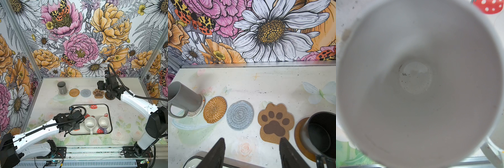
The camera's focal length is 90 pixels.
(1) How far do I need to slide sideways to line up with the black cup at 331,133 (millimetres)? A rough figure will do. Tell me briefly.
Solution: Looks like 210 millimetres to the right.
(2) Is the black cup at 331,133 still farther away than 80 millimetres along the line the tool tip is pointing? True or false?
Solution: true
